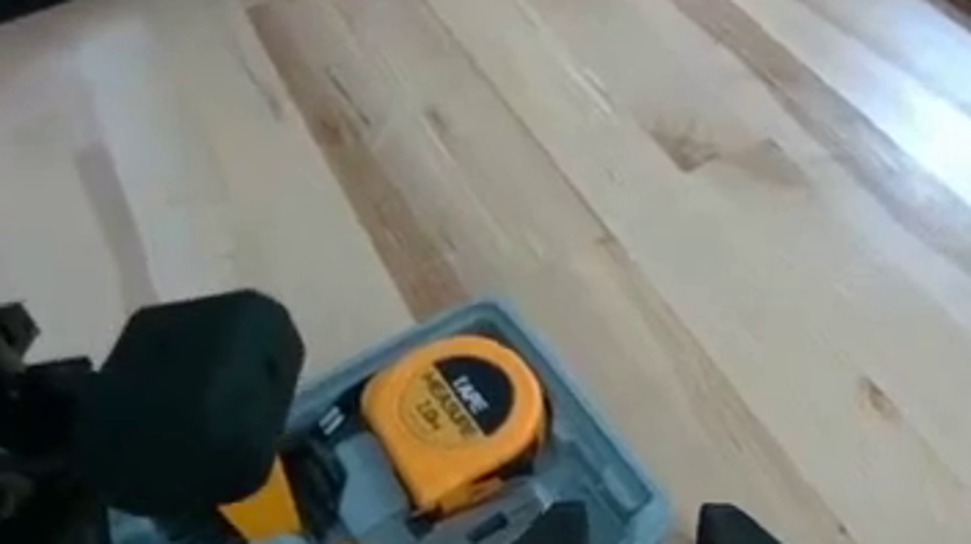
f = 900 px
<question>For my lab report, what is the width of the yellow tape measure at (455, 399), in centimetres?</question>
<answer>~5.6 centimetres</answer>
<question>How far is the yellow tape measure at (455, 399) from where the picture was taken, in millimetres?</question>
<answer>~311 millimetres</answer>
